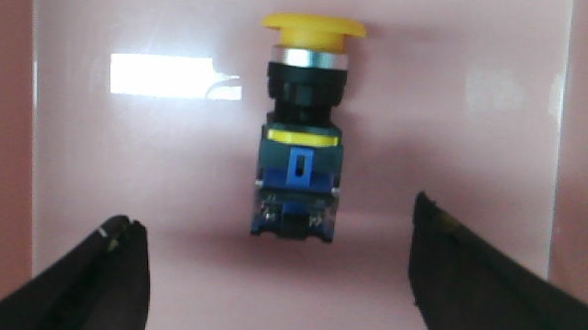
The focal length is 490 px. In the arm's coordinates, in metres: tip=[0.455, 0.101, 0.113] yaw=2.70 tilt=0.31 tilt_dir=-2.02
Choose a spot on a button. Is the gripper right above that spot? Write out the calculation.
Button: pixel (301, 137)
Where the gripper would land: (277, 202)
Offset right in the image: about 0.009 m
Offset up in the image: about 0.022 m
Image right, in the arm's axes = (cos(yaw), sin(yaw)) = (cos(2.70), sin(2.70)) = (-0.904, 0.427)
Image up, in the arm's axes = (-sin(yaw), cos(yaw)) = (-0.427, -0.904)
Move = offset right * image right + offset up * image up = 0.009 * (-0.904, 0.427) + 0.022 * (-0.427, -0.904) = (-0.018, -0.016) m
Goal = tip + move = (0.455, 0.101) + (-0.018, -0.016) = (0.437, 0.085) m
Distance to move = sqrt((-0.018)^2 + (-0.016)^2) = 0.024 m
Lined up (within 0.02 m)? 0.024 >= 0.02, so no
